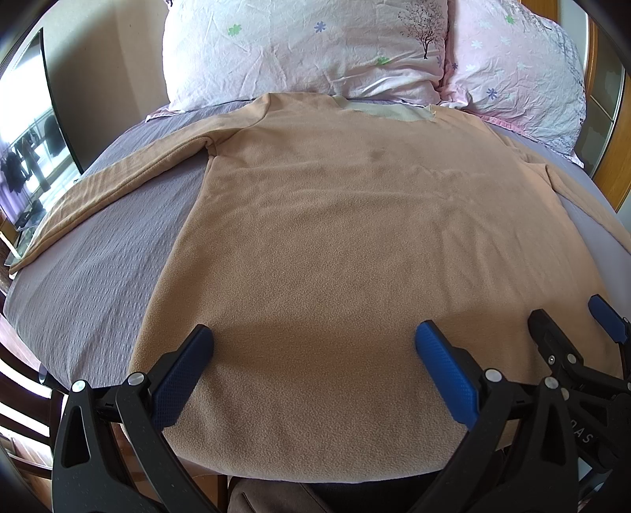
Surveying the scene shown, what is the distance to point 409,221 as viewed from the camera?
0.159 m

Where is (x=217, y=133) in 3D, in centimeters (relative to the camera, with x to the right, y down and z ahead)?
(-9.6, -12.4, 20.7)

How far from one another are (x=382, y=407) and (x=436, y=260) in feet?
0.306

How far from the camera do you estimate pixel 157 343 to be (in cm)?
10.3

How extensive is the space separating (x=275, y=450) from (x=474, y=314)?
12.4 cm

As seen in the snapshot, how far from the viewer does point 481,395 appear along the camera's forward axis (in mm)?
55

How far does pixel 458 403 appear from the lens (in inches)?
2.40

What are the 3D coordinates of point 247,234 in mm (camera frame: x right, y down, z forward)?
(-42, -15, 152)

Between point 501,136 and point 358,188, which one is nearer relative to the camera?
point 358,188

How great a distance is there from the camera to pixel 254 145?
21.9 cm

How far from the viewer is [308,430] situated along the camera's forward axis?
85mm

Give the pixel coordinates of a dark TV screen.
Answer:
(24, 150)

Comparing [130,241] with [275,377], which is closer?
[275,377]

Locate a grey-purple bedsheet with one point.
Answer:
(87,276)

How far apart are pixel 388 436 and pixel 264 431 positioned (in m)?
0.054

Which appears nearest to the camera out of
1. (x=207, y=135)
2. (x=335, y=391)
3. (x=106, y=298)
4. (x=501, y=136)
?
(x=335, y=391)

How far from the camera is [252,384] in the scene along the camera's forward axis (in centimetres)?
9.7

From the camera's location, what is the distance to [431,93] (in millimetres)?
331

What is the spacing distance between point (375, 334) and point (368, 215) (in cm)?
8.3
